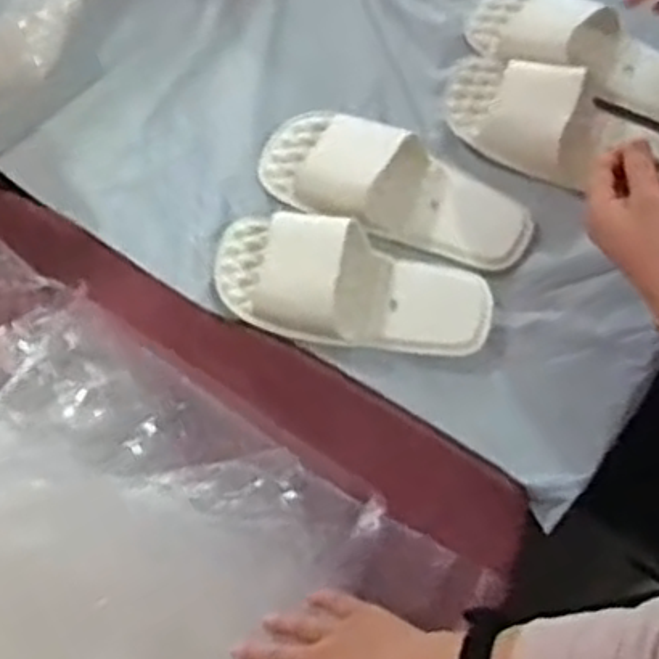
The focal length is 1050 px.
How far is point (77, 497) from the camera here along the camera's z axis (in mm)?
745

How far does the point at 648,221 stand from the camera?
2.413 feet

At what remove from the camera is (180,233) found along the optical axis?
2.848ft

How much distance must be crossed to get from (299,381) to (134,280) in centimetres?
16.1

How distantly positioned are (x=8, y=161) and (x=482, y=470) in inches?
18.83

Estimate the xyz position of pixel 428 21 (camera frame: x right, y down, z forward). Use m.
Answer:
(0.091, -0.284, 0.953)

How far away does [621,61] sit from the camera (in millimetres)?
908

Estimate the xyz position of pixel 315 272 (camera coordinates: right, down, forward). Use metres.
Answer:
(-0.011, -0.046, 0.834)

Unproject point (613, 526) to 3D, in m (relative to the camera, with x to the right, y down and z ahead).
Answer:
(0.268, 0.186, 0.990)

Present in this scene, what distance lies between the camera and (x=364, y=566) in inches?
29.28

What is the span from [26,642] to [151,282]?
0.29 metres

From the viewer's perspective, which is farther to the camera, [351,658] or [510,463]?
[510,463]

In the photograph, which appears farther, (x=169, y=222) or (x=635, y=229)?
(x=169, y=222)

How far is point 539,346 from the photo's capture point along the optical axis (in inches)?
32.46

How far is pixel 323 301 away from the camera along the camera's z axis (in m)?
0.83

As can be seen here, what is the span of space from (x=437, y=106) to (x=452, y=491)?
33.4 centimetres

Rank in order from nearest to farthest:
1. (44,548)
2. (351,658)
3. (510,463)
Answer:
(351,658) < (44,548) < (510,463)

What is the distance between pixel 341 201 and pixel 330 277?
79 mm

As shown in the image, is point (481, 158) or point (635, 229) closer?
point (635, 229)

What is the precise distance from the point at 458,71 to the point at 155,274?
1.046ft

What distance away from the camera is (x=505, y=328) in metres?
0.83

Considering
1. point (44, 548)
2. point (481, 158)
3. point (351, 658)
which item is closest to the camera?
point (351, 658)

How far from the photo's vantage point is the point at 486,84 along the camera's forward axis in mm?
906
